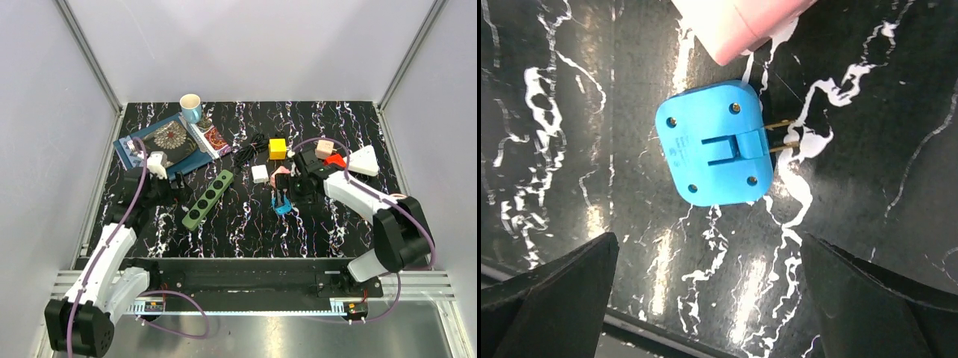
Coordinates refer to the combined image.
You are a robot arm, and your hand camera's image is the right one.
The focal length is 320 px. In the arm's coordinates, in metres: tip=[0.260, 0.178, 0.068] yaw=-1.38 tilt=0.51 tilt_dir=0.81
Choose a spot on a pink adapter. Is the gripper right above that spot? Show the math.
Pink adapter: pixel (741, 19)
Going straight down, the gripper lands at: (731, 202)
Error right in the picture ≈ 0.015 m
Error up in the picture ≈ 0.090 m
Picture right, in the arm's axes = (cos(yaw), sin(yaw)) = (cos(-1.38), sin(-1.38)) = (0.190, -0.982)
Picture up, in the arm's axes = (-sin(yaw), cos(yaw)) = (0.982, 0.190)
Move = error right × picture right + error up × picture up = 0.015 × (0.190, -0.982) + 0.090 × (0.982, 0.190) = (0.091, 0.002) m
Goal = tip + move = (0.260, 0.178) + (0.091, 0.002) = (0.351, 0.180) m
Length of the move = √(0.091² + 0.002²) = 0.091 m
Lined up (within 0.02 m)? 0.091 ≥ 0.02, so no
